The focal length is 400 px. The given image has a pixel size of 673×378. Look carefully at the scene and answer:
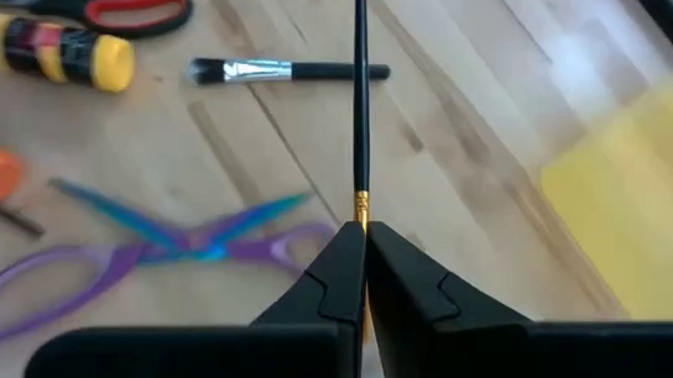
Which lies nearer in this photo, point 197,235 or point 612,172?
point 197,235

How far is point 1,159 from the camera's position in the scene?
0.22m

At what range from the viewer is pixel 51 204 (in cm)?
24.1

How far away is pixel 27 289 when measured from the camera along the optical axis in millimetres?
230

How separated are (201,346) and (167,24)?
286mm

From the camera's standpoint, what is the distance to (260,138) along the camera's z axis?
27.4 cm

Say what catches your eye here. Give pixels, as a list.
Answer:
- gold band [359,210]
- thin black brush [359,92]

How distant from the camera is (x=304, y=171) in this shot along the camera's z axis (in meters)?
0.28

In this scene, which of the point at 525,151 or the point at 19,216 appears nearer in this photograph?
the point at 19,216

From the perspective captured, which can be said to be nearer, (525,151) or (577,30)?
(525,151)

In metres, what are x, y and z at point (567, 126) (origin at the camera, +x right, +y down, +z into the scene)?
(0.187, -0.051, 0.325)

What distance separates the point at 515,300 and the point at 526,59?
0.19m

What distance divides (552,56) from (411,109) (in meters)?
0.14

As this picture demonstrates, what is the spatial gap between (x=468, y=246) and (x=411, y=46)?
0.16m

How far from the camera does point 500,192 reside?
0.30 metres

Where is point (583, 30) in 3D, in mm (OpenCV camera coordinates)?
(217, -140, 350)

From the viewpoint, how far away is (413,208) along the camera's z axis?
0.29 meters

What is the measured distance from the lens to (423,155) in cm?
29.6
